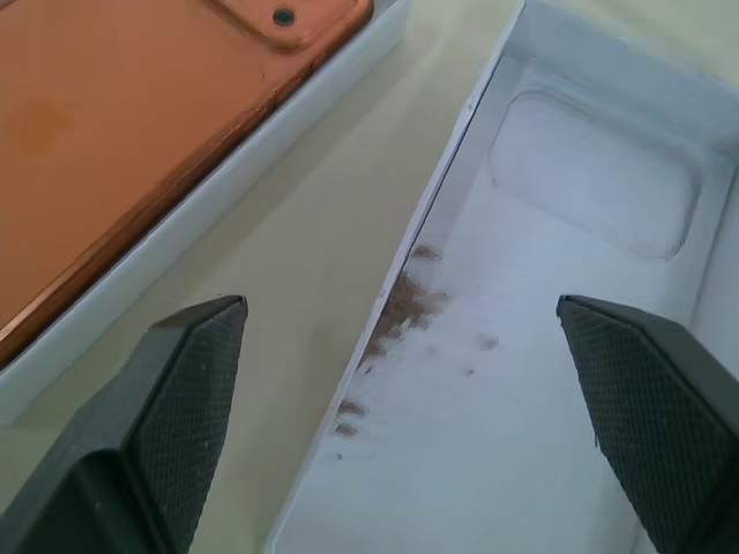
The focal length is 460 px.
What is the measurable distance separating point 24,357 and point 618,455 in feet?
0.438

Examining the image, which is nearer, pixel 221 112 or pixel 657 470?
pixel 657 470

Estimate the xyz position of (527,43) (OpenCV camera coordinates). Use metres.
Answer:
(0.064, -0.091, 0.176)

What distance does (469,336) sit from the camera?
5.75 inches

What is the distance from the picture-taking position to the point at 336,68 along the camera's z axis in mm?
152

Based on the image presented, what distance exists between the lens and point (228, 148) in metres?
0.136

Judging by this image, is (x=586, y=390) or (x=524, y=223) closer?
(x=586, y=390)

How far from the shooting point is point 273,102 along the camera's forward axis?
143mm

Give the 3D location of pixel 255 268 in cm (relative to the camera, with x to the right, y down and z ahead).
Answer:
(-3.4, -0.3, 14.6)

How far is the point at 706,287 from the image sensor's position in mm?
163

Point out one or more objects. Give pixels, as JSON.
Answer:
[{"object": "lid", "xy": [555, 345]}]

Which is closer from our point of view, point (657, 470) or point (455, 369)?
point (657, 470)

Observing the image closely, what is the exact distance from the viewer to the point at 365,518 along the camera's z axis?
12.8 centimetres

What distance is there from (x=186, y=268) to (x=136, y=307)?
18mm

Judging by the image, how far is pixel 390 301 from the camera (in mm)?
146

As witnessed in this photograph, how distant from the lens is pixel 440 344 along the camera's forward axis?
5.68 inches

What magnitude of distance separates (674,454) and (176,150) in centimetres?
13.7

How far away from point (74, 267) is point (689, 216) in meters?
0.204
